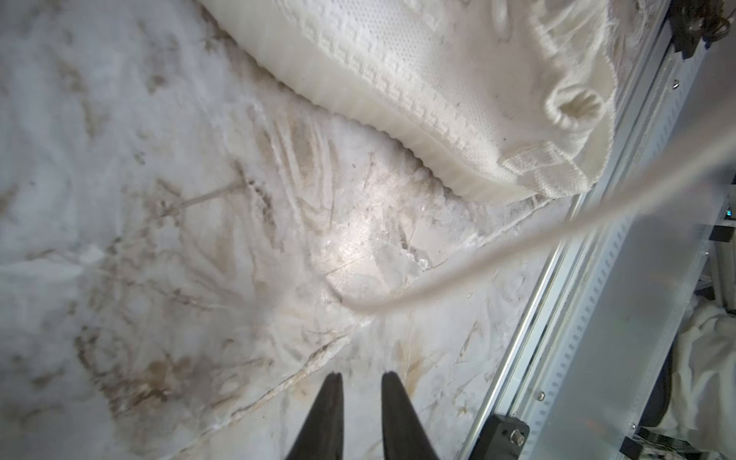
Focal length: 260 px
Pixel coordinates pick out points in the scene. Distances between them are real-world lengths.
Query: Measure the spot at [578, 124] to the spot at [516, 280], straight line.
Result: In the real scene, the spot at [578, 124] and the spot at [516, 280] are separated by 15.0 centimeters, point to point.
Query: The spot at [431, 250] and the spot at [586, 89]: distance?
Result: The distance separating the spot at [431, 250] and the spot at [586, 89] is roughly 10.1 centimeters.
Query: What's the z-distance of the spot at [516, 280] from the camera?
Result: The spot at [516, 280] appears at a camera distance of 22.0 centimeters.
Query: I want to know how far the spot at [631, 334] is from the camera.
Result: From the look of it, the spot at [631, 334] is 39.0 centimeters from the camera.
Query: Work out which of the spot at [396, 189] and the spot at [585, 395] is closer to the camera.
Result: Of the spot at [585, 395] and the spot at [396, 189], the one nearer the lens is the spot at [396, 189].
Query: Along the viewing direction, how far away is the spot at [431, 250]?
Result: The distance from the camera to the spot at [431, 250] is 16.8 centimeters.
